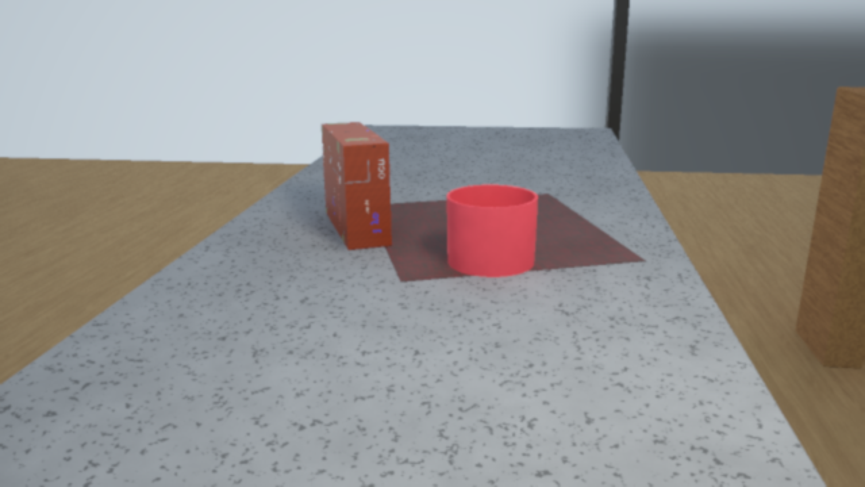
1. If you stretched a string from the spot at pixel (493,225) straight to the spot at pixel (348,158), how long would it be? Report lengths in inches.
6.4
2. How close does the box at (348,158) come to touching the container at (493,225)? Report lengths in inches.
2.6
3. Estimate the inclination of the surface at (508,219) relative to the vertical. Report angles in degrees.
0
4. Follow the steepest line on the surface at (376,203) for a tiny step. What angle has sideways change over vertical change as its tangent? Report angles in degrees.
0
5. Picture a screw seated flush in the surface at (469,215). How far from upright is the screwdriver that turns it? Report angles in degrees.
90
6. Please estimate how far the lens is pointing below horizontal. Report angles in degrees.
19
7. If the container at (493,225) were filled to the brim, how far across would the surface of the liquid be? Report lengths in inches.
3.1
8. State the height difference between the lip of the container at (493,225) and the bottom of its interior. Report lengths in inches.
2.4
